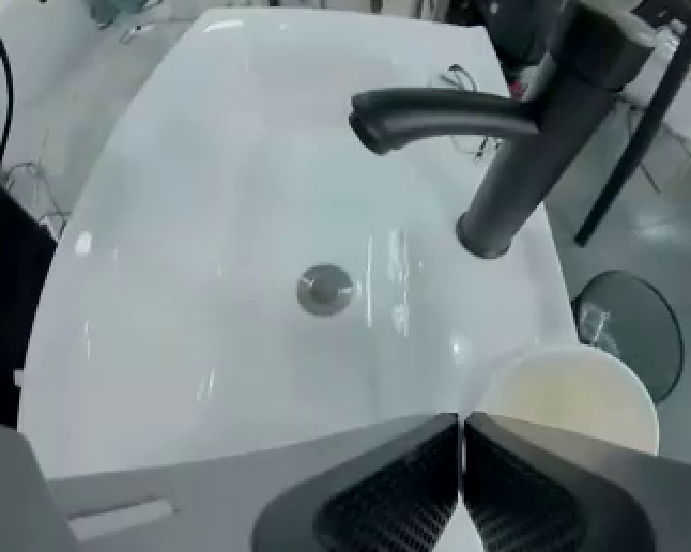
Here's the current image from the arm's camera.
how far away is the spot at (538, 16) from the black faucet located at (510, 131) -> 109.8 cm
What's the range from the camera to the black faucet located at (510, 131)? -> 12.1 cm
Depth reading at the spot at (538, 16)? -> 72.3 cm
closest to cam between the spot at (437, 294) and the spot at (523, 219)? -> The spot at (523, 219)
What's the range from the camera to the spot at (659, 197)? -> 77.4 cm
